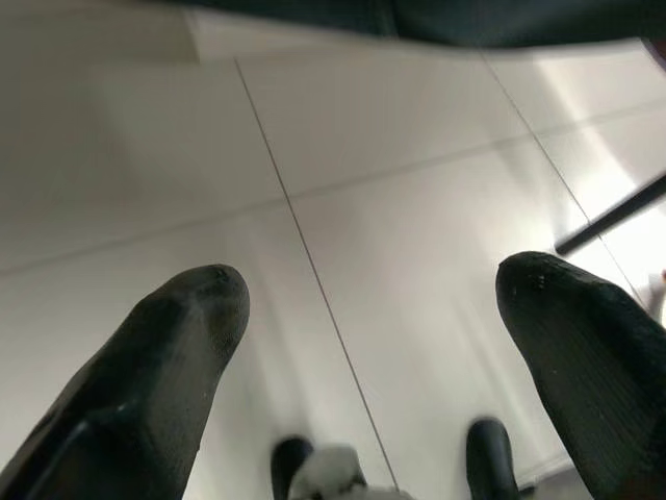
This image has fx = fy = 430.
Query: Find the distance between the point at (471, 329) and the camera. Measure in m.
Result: 0.722m.
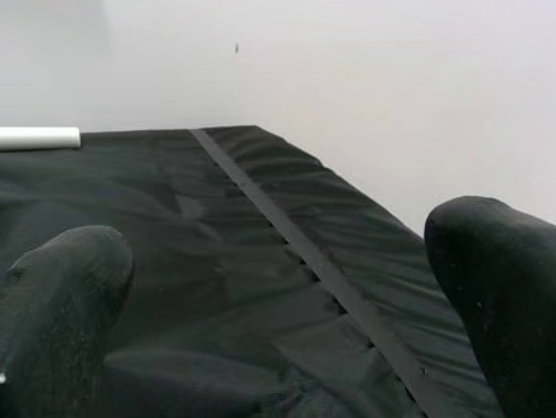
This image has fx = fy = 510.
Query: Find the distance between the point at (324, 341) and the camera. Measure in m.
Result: 0.274m.
